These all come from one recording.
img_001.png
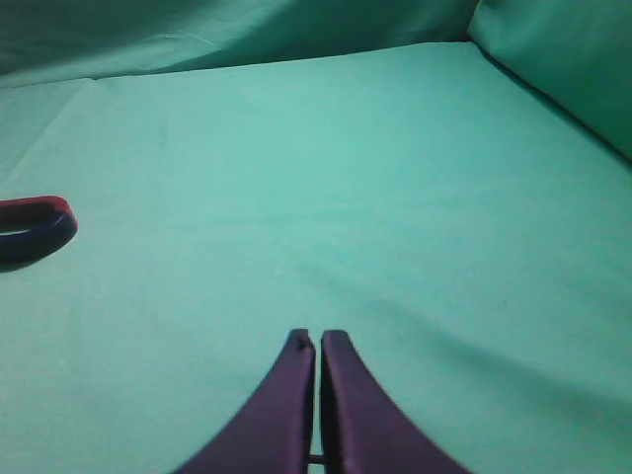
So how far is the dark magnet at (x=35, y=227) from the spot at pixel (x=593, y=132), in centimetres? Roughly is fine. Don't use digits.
forty-five centimetres
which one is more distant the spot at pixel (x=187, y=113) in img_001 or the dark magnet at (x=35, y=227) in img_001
the spot at pixel (x=187, y=113) in img_001
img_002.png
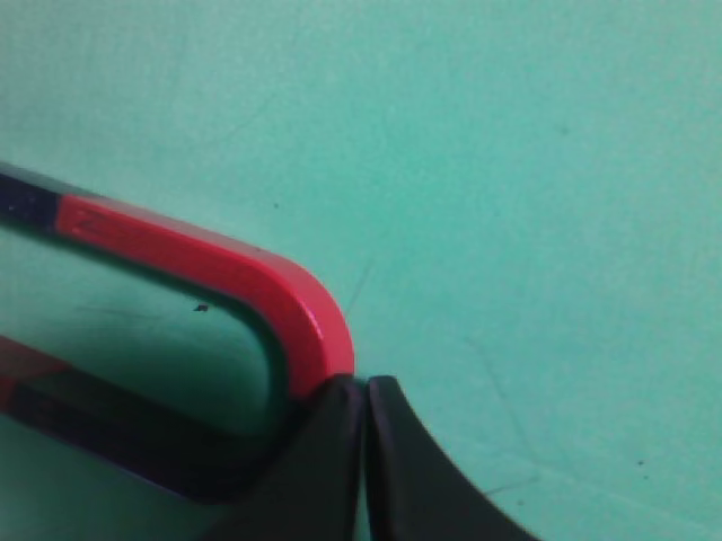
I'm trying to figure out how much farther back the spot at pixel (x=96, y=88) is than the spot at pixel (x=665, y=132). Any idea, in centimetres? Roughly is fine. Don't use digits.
two centimetres
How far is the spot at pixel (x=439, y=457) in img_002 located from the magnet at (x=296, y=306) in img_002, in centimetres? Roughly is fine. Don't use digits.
four centimetres
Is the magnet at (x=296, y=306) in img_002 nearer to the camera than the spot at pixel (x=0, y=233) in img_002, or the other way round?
the magnet at (x=296, y=306) in img_002
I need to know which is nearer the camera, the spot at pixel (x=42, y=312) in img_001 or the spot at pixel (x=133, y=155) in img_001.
the spot at pixel (x=42, y=312) in img_001
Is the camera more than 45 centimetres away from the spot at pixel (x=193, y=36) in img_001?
yes
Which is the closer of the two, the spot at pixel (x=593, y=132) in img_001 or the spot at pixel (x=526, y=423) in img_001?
the spot at pixel (x=526, y=423) in img_001
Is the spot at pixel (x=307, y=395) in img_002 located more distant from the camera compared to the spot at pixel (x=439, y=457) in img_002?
yes
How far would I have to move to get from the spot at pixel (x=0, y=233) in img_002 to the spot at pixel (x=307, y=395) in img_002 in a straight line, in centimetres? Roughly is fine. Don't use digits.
nine centimetres
